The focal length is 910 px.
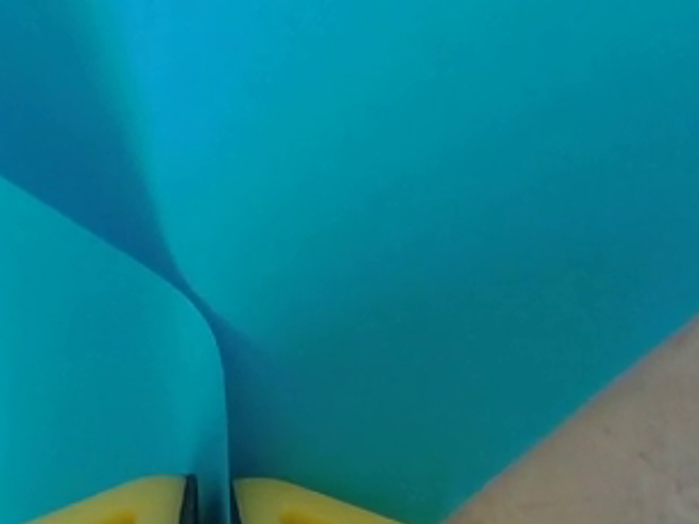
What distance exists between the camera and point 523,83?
0.074 m

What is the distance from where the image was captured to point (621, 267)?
0.251ft

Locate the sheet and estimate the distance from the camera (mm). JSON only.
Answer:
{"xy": [392, 44], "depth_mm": 76}

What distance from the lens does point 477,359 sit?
82 millimetres

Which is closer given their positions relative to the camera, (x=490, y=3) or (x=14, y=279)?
(x=490, y=3)

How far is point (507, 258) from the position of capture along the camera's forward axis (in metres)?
0.079

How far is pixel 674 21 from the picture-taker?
7.0 cm

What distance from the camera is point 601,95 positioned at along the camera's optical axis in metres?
0.073

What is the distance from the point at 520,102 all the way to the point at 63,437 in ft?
0.195

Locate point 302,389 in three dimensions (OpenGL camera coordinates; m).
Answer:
(-0.005, -0.012, -0.087)

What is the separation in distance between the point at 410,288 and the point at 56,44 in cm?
4.1

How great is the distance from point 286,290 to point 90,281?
0.021 metres

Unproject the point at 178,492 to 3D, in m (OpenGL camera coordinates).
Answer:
(-0.016, -0.022, -0.085)

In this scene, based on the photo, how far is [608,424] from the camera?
0.082m

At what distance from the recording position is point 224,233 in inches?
3.35
